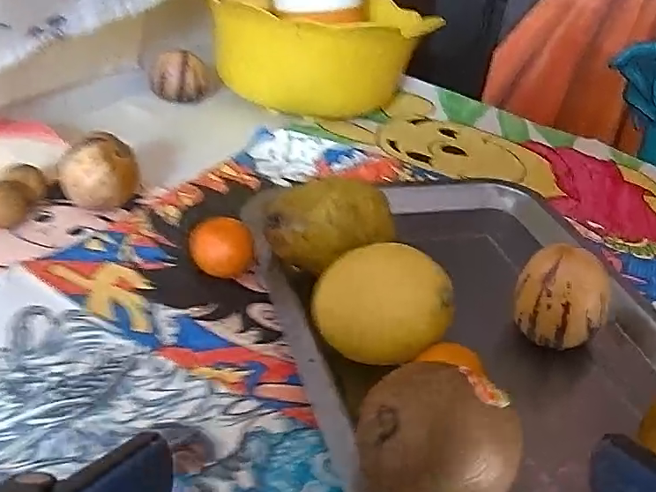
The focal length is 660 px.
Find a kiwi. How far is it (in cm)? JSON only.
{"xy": [442, 454], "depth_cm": 20.1}
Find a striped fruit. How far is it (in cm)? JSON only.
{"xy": [563, 287], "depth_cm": 30.6}
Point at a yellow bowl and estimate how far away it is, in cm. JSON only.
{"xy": [309, 68], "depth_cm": 50.9}
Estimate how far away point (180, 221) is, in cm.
37.1
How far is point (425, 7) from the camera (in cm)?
86.1
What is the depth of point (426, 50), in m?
0.895
